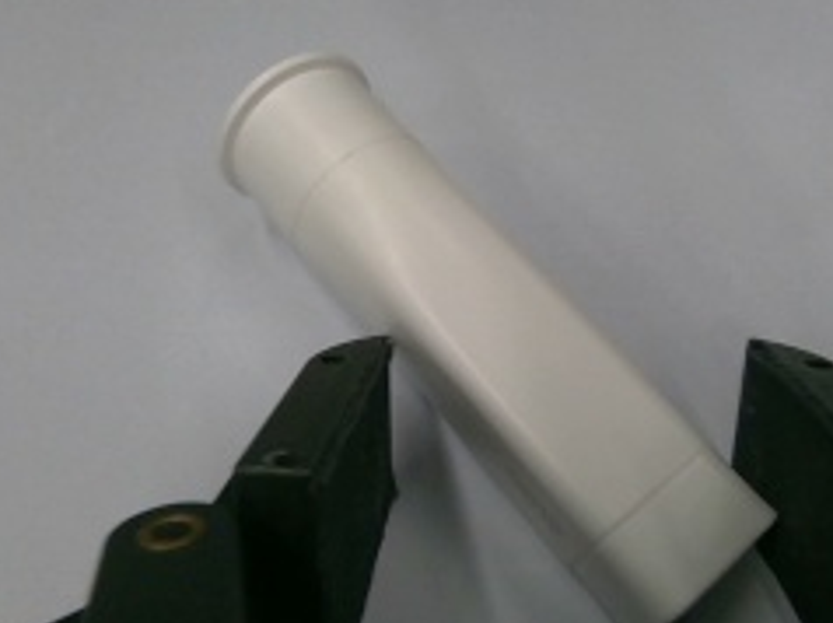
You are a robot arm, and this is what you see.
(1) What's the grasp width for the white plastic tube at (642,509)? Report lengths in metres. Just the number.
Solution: 0.018
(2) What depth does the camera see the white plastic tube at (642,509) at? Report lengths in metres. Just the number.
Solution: 0.080
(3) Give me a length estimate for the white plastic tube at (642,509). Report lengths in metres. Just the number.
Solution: 0.080
